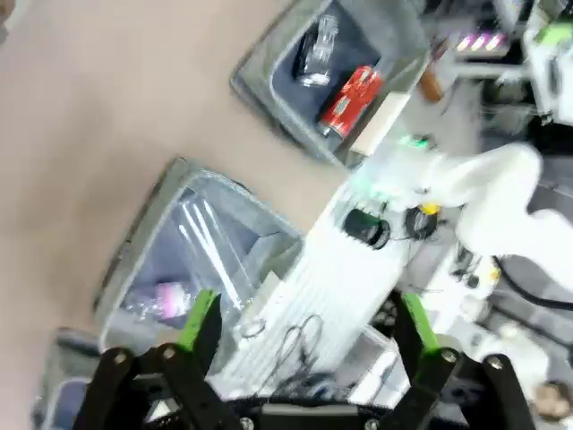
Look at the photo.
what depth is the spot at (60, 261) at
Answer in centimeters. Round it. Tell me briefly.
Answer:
Somewhere near 36 cm.
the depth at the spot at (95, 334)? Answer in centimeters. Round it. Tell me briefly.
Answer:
Looks like 41 cm.
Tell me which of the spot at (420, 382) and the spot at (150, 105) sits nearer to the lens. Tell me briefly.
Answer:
It looks like the spot at (420, 382) is nearer.
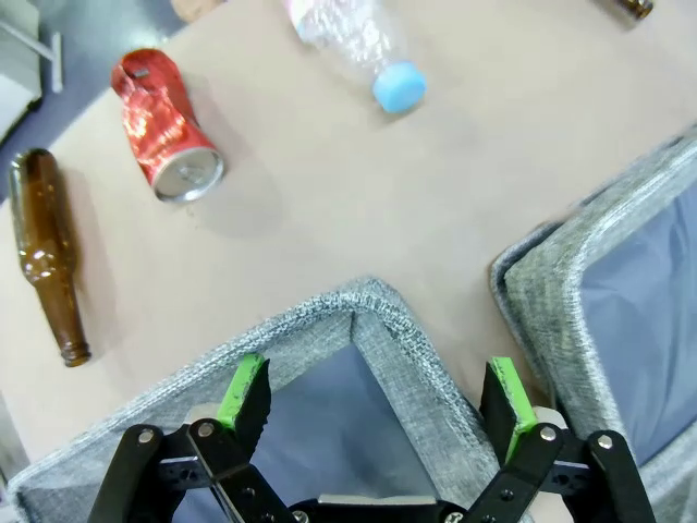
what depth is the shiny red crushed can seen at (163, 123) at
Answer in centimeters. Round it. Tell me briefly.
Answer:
Somewhere near 23 cm.
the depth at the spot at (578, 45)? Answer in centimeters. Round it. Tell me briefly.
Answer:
Looks like 25 cm.
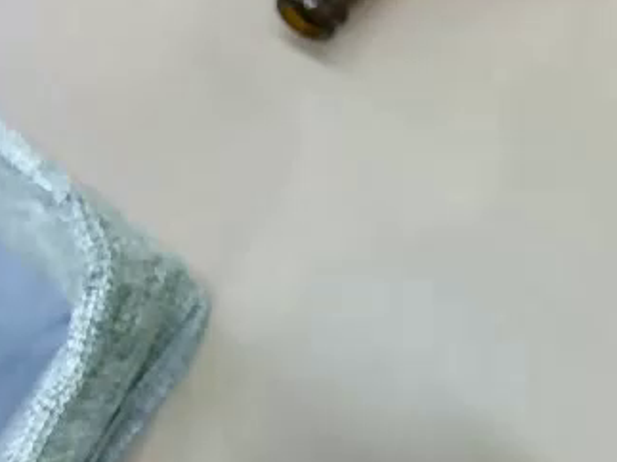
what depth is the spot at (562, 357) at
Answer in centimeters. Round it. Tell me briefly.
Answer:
Somewhere near 23 cm.
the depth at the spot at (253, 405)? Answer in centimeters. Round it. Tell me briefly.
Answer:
Looks like 24 cm.
